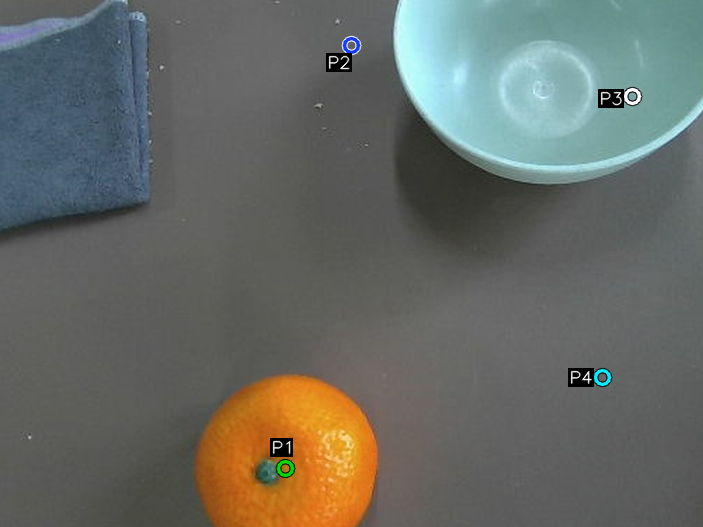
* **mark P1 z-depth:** 241 millimeters
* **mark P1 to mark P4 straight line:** 140 millimeters
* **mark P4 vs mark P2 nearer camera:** Mark P4
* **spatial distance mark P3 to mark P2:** 145 millimeters
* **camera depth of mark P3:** 291 millimeters
